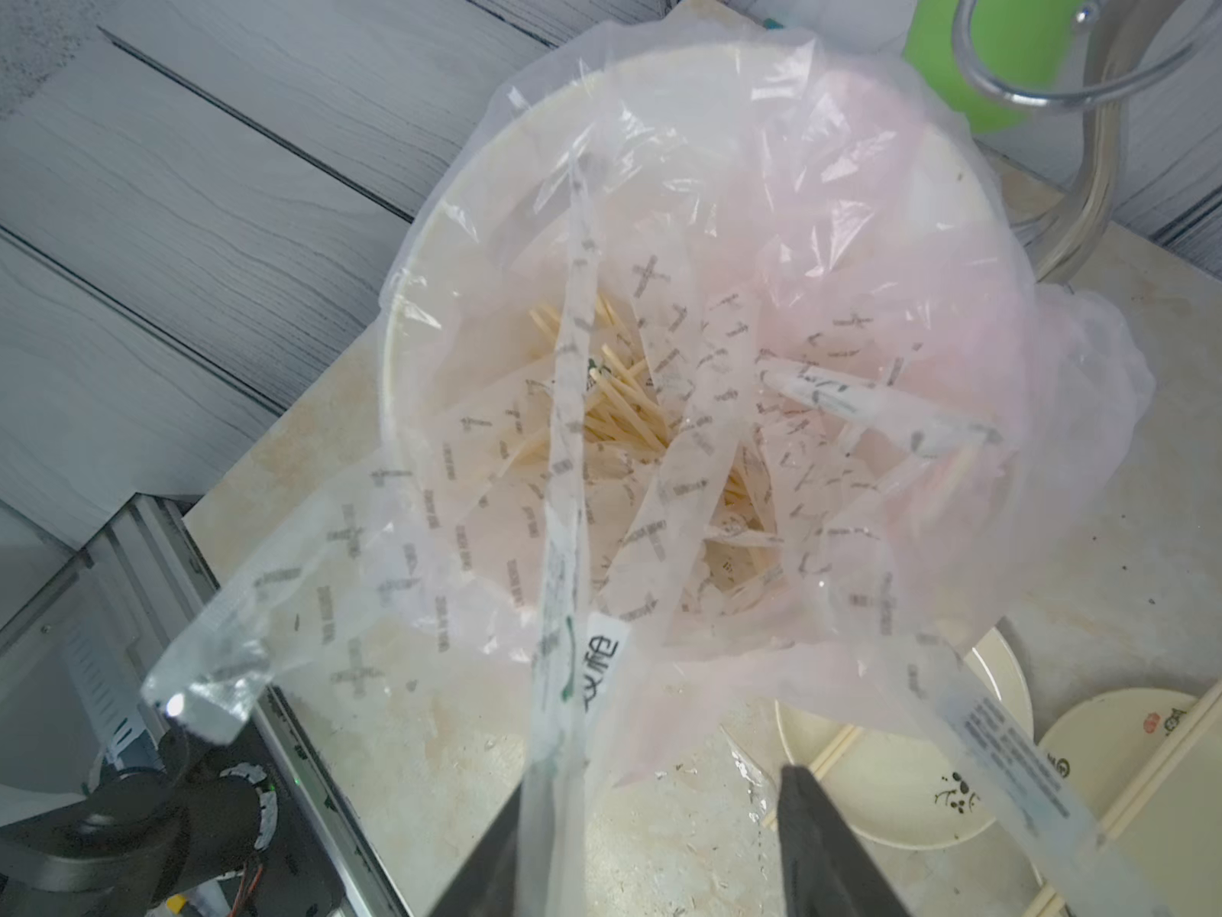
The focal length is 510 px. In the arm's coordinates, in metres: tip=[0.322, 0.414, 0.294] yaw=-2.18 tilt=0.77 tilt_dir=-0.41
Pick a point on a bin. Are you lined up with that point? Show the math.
Bin: pixel (395, 333)
Going straight down, the gripper lands at: (748, 689)
Gap right in the picture ≈ -0.093 m
Gap up in the picture ≈ 0.109 m
Picture right, in the arm's axes = (cos(yaw), sin(yaw)) = (cos(-2.18), sin(-2.18)) = (-0.572, -0.820)
Picture up, in the arm's axes = (-sin(yaw), cos(yaw)) = (0.820, -0.572)
Move = gap right * picture right + gap up * picture up = -0.093 * (-0.572, -0.820) + 0.109 * (0.820, -0.572) = (0.143, 0.014) m
New position = tip + move = (0.322, 0.414) + (0.143, 0.014) = (0.465, 0.428) m
Distance to move = sqrt(0.143^2 + 0.014^2) = 0.144 m
Lined up (within 0.02 m)? 0.144 >= 0.02, so no
